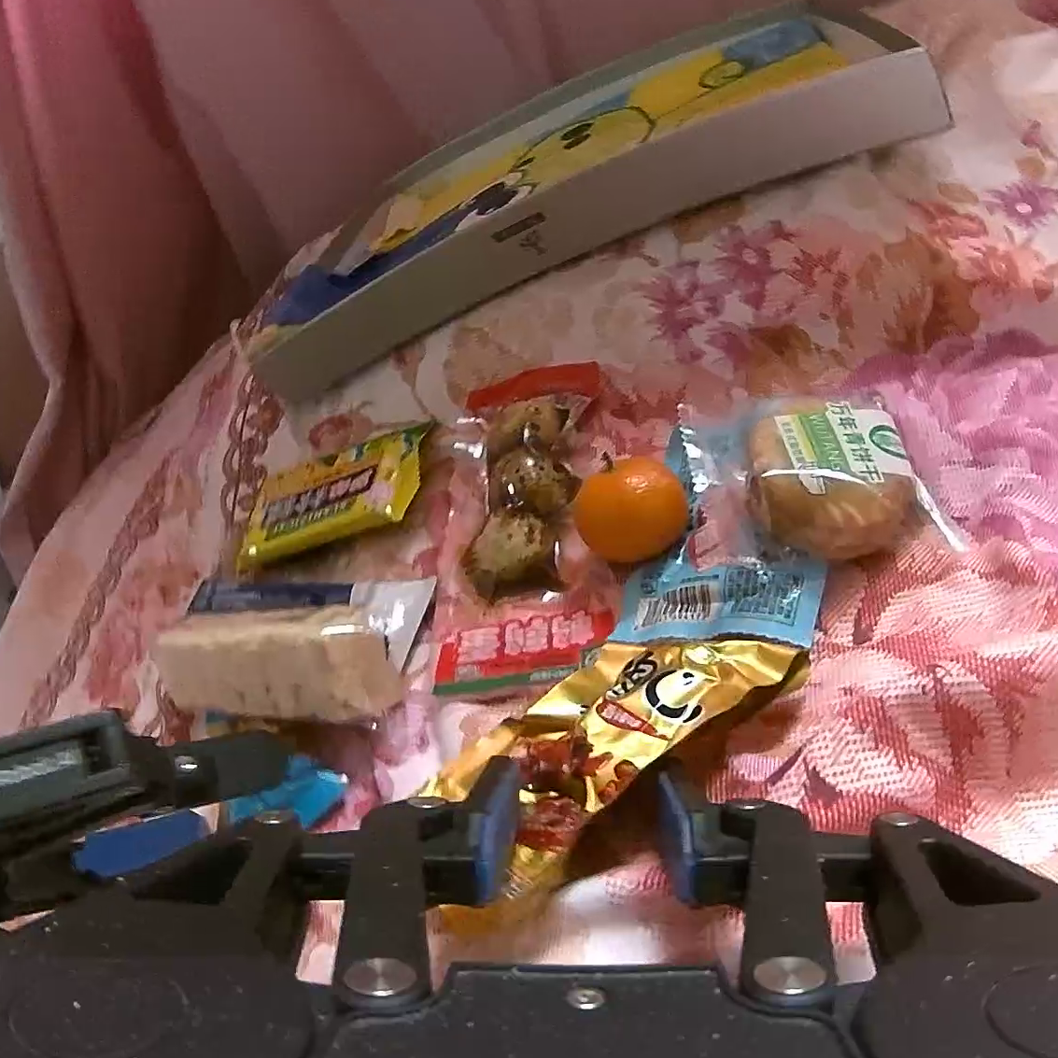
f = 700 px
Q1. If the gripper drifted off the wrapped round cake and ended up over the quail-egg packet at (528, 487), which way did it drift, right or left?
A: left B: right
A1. A

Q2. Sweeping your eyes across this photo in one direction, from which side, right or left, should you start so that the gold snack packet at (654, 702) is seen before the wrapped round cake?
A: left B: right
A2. A

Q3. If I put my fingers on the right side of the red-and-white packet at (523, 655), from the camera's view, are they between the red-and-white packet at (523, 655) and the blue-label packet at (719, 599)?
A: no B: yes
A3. B

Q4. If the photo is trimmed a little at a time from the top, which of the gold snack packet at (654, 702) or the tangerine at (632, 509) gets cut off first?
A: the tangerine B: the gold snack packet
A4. A

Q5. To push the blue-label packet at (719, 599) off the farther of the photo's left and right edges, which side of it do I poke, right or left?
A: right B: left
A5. A

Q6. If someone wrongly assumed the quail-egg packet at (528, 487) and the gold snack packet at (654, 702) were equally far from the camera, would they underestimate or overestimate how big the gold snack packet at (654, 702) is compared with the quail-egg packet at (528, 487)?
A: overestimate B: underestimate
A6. A

